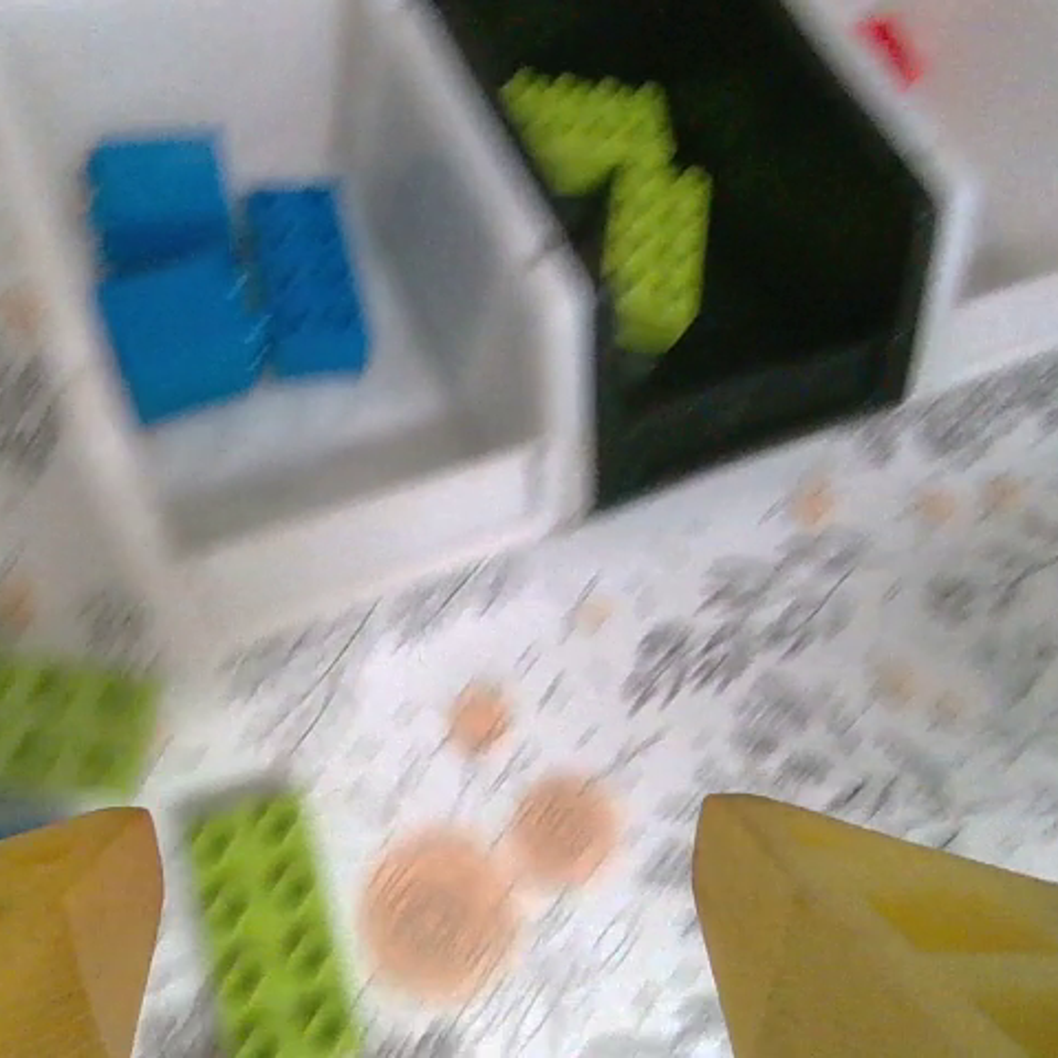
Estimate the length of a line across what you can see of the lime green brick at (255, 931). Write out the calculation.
Real size ≈ 3.2 cm
Endpoints: (202, 942), (332, 917)
Size in pixels = √((332 − 202)² + (942 − 917)²) = 132 px
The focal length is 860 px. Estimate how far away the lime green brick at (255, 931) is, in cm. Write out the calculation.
Distance = focal length × real size ÷ size in pixels = 860 × 3.2 ÷ 132 = 20.8 cm
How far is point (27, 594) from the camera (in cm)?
24.0
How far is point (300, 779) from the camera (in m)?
0.233
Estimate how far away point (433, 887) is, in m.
0.227
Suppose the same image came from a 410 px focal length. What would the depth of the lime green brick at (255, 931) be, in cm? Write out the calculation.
Distance = focal length × real size ÷ size in pixels = 410 × 3.2 ÷ 132 = 9.9 cm
